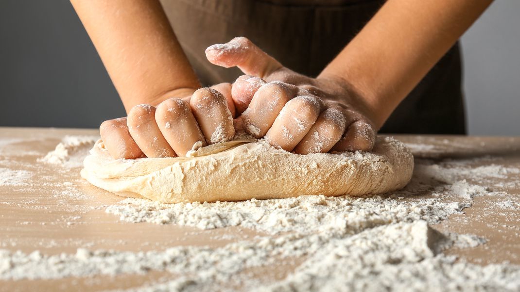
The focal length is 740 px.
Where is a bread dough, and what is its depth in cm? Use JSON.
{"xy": [252, 173], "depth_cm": 48.0}
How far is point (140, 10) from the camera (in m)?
0.570
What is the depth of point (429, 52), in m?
0.596
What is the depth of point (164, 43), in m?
0.569
